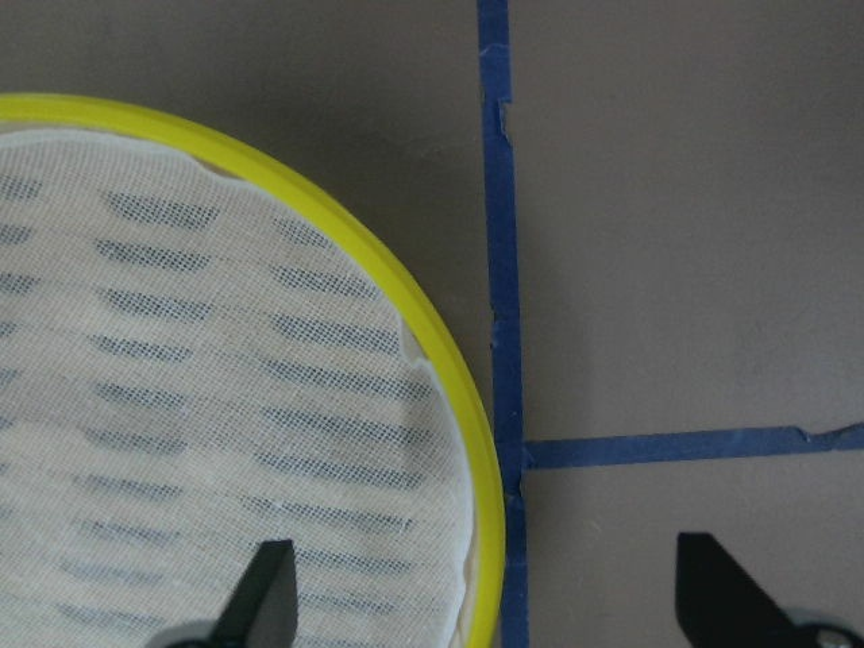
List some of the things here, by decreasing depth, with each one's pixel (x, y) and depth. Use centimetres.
1. blue tape: [780, 440], 21.9 cm
2. blue tape: [493, 20], 20.1 cm
3. white mesh cloth: [193, 375], 18.9 cm
4. yellow round hoop: [209, 146], 16.1 cm

